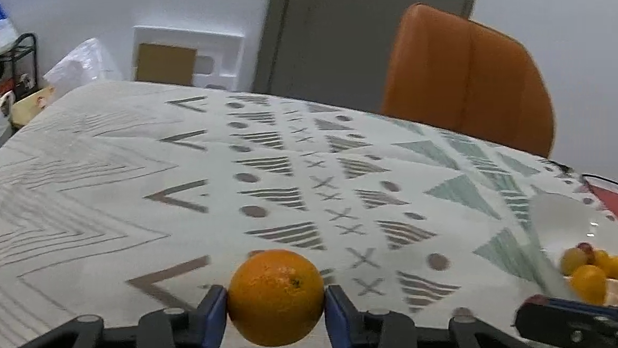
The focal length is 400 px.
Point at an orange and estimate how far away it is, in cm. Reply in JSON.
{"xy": [275, 296], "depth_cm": 13.2}
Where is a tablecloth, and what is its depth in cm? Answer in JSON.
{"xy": [97, 185], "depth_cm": 25.8}
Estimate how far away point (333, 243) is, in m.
0.248
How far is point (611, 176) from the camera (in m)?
0.798
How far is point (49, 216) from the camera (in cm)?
22.0
